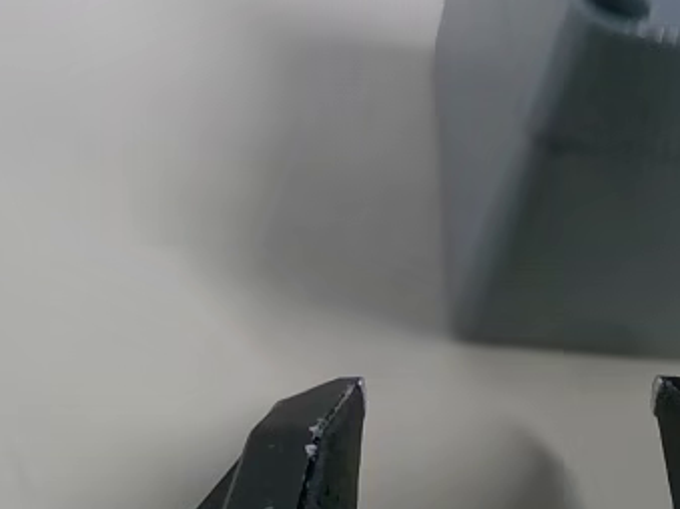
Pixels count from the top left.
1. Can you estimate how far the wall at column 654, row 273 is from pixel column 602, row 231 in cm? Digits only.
1.2
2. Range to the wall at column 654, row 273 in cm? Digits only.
10.6
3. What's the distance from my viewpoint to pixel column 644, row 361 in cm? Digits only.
12.2
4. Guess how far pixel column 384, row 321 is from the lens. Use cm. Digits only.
12.6
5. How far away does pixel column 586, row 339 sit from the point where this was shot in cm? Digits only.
11.9
